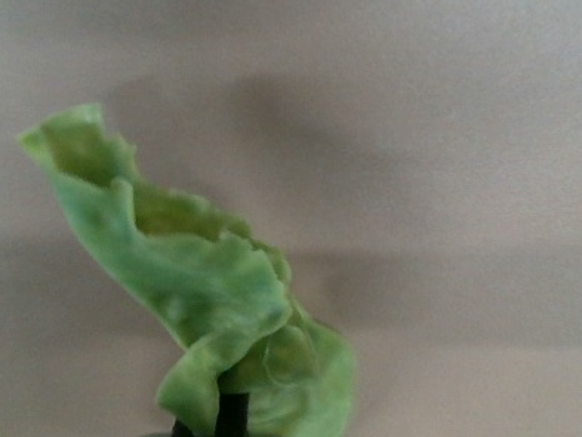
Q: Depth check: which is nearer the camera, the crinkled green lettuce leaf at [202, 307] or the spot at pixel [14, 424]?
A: The crinkled green lettuce leaf at [202, 307]
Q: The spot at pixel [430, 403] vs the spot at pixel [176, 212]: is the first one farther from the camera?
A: Yes
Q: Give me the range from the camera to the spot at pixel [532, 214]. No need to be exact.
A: 16 cm
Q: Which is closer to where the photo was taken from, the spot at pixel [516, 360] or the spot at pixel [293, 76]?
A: The spot at pixel [293, 76]
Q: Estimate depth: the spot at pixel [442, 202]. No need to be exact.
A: 16 cm
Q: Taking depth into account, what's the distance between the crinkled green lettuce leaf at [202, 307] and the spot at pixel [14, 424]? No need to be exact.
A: 13 cm
